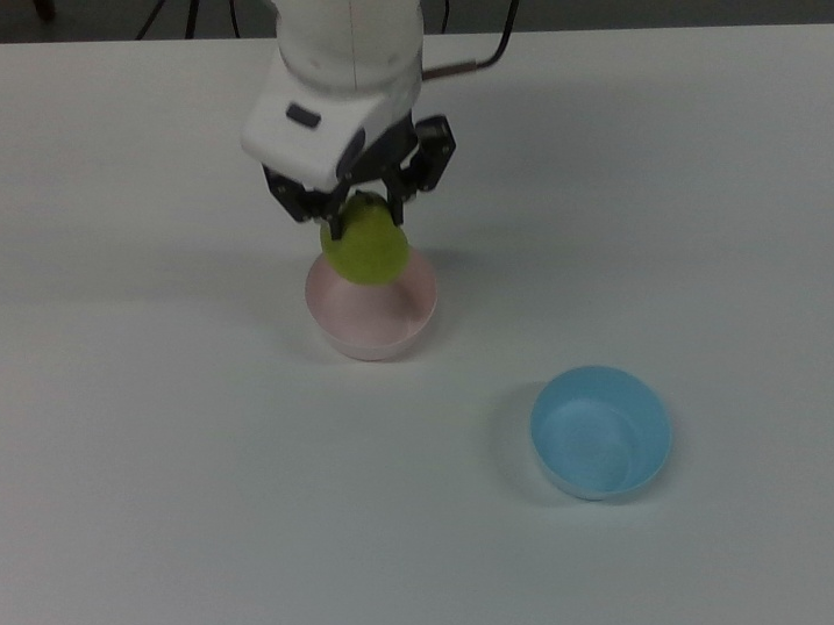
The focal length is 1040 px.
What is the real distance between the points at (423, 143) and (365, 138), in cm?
12.4
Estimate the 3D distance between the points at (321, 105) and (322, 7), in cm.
7.6
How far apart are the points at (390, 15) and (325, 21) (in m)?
0.04
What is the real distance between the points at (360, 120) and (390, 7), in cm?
7.7
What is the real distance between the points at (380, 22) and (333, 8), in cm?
2.9
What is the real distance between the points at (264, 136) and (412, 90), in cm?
9.8
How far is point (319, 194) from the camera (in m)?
0.79
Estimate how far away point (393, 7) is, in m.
0.56
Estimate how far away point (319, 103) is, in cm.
61.7
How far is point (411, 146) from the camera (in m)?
0.74
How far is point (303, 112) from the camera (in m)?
0.62
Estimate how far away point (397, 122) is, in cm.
67.1
